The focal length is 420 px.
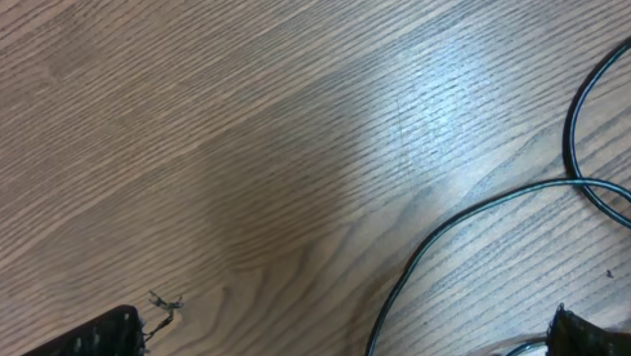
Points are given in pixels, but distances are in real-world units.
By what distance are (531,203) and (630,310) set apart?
9.2 centimetres

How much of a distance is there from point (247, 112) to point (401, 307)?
0.159m

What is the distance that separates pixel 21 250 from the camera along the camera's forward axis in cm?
30.4

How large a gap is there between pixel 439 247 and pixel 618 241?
110mm

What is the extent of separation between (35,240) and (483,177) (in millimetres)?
304

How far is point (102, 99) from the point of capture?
0.947 feet

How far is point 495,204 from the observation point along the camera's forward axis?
252mm

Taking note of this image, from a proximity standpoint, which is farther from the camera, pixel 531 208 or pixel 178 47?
pixel 178 47

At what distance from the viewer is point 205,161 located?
0.919 ft

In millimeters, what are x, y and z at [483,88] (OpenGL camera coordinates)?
(104, 55, -250)

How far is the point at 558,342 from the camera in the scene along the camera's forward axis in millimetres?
86

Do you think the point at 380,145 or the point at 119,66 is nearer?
the point at 380,145

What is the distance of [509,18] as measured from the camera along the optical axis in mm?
246

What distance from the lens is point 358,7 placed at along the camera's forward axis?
259 mm

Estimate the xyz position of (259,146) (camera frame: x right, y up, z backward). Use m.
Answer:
(-0.035, 0.020, -0.274)

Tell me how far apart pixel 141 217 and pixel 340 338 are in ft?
0.509

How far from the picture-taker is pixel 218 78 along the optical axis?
27.6cm

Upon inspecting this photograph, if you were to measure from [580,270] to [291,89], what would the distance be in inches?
8.43

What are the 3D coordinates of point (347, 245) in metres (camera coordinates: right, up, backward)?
(0.021, -0.043, -0.269)

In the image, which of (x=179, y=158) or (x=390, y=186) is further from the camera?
(x=179, y=158)

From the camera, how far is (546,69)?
0.800 ft
